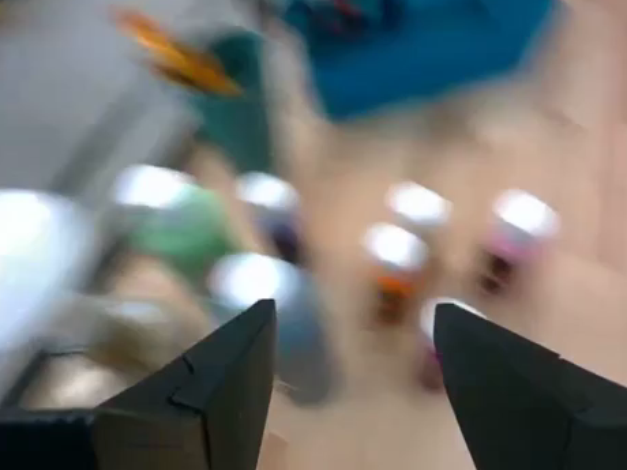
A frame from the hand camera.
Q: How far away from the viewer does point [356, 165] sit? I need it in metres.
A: It's roughly 0.430 metres from the lens.
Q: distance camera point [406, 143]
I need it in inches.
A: Approximately 17.1 inches.
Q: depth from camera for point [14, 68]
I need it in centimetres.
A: Close to 210.4 centimetres.
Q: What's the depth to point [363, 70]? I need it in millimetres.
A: About 411 millimetres from the camera.
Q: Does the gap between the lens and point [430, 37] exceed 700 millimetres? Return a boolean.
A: false
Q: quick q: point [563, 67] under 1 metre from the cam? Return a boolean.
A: true
